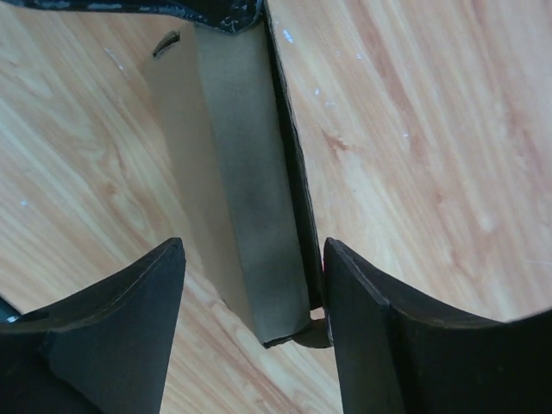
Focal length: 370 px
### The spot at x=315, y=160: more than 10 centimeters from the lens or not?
yes

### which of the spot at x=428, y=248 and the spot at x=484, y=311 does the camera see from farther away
the spot at x=484, y=311

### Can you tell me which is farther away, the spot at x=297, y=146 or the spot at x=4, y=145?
the spot at x=4, y=145

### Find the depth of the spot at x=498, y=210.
34.1 centimeters

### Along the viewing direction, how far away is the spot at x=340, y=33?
23.9 centimeters

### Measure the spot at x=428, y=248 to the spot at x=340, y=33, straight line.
18.1 centimeters

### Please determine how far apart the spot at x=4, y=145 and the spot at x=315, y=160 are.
17.3 centimeters

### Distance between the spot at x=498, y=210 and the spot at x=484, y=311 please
9.6 centimeters

